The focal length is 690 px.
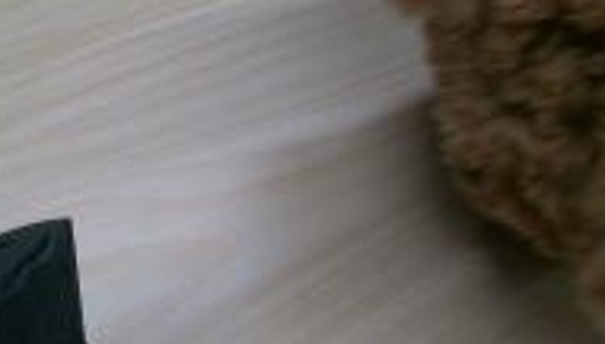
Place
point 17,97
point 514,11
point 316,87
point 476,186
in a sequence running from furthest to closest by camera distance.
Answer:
point 316,87 → point 17,97 → point 476,186 → point 514,11

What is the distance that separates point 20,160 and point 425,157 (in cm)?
11.5

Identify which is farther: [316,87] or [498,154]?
[316,87]

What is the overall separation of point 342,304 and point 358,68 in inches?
3.37

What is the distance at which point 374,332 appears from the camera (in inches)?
6.80

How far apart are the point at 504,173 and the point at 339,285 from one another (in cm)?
5.3

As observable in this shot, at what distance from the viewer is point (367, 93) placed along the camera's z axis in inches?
8.77

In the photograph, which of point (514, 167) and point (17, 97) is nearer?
point (514, 167)

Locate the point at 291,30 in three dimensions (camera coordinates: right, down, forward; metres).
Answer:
(-0.004, -0.046, 0.233)

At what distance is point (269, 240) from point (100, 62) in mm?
76

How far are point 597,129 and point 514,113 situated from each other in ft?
0.058

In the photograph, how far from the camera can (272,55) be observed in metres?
0.224

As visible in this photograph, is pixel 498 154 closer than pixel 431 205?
Yes

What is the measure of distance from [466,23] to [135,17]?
11.7cm

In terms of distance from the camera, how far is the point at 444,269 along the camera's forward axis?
0.620ft

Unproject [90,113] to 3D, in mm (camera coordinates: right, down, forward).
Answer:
(-60, -16, 196)

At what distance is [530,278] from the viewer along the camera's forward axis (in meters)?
0.193

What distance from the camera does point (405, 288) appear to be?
183 millimetres

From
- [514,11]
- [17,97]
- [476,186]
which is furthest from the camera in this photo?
[17,97]

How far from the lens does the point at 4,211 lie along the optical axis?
0.172 m

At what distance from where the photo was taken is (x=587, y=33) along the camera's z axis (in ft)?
0.430

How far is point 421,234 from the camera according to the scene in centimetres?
19.4

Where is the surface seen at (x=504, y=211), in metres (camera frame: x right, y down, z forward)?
(0.047, 0.009, 0.161)
